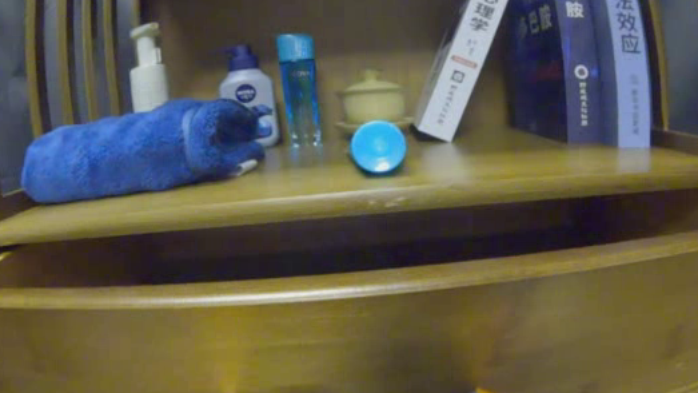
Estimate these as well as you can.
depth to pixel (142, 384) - 13.2 centimeters
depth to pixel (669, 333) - 13.3 centimeters
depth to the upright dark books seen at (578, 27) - 31.8 centimeters
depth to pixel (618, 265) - 12.6 centimeters
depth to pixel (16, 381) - 13.4 centimeters
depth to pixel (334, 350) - 13.0 centimeters
